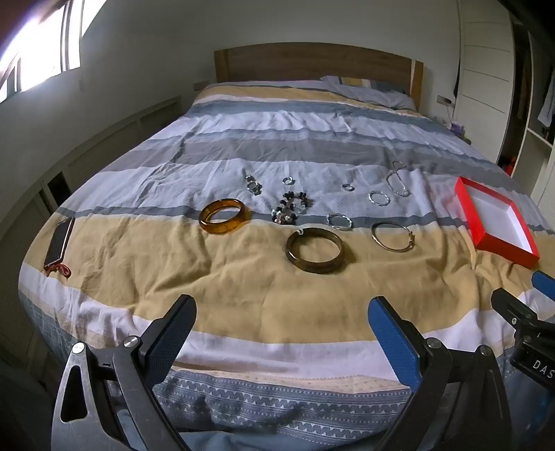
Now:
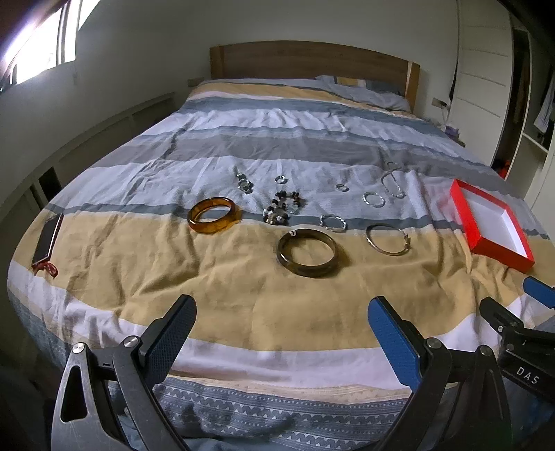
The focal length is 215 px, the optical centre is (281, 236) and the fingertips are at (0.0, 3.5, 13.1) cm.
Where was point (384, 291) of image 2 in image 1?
[389, 286]
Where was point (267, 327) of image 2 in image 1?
[277, 321]
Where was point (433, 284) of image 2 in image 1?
[437, 280]
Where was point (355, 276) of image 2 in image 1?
[361, 272]
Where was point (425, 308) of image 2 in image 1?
[429, 303]
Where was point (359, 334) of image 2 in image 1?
[364, 328]
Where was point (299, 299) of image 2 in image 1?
[306, 294]
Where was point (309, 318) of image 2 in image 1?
[316, 313]
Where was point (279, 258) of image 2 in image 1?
[287, 256]
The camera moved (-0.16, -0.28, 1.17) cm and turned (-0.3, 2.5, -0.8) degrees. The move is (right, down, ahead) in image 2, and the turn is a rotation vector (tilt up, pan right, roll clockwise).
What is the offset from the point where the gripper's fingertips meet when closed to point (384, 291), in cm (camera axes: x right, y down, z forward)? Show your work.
Same point in image 1: (389, 286)
Lens distortion: too large to triangulate
Depth ~ 20.5 cm
Right of the camera ~ 11.0 cm
Down from the camera ~ 5.9 cm
Offset = (right, down, depth) - fingertips = (11.0, 5.9, 20.5) - (0.0, 3.5, 13.1) = (11.0, 2.4, 7.4) cm
Is that point where the fingertips would close? no
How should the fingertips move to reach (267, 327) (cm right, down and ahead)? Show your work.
Same point in image 1: (277, 321)
Lens distortion: small
Without the rotation = (277, 321) rotated by (0.3, -2.5, 0.8) degrees = (266, 320)
Disparity in y = 320 - 327 = -7 px, too small to triangulate
Depth ~ 18.8 cm
Right of the camera ~ -1.3 cm
Down from the camera ~ 8.6 cm
Offset = (right, down, depth) - fingertips = (-1.3, 8.6, 18.8) - (0.0, 3.5, 13.1) = (-1.3, 5.1, 5.7) cm
Is that point where the fingertips would close? no
